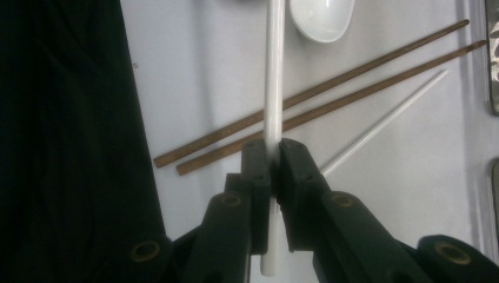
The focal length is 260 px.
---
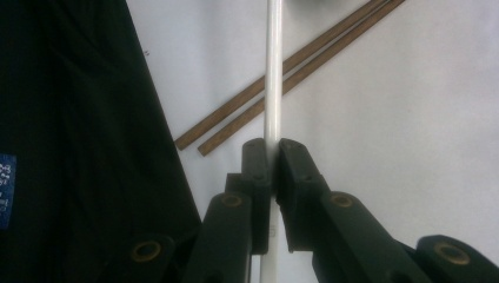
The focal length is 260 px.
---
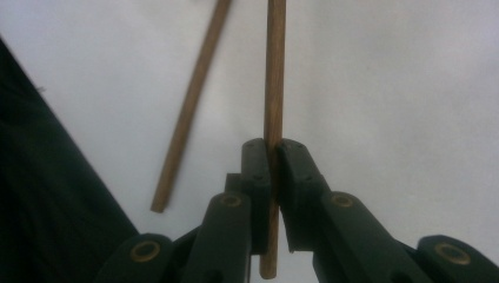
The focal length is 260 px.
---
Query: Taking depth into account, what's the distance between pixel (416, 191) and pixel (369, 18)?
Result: 3.9 in
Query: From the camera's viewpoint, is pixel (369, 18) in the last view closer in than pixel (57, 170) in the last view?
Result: yes
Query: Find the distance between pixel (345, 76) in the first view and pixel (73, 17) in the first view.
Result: 7.9 in
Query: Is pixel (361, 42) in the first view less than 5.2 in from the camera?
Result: no
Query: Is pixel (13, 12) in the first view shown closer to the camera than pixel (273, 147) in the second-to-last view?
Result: no
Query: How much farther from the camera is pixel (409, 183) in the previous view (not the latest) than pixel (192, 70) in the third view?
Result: 1.8 in
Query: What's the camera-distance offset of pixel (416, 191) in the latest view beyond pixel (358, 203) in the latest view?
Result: 3.0 in
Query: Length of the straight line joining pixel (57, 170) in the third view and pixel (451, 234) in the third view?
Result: 9.7 in
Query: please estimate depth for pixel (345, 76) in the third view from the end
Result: 7.1 in
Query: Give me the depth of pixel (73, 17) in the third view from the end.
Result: 7.2 in
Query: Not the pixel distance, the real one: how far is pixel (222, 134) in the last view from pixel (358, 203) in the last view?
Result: 3.3 in
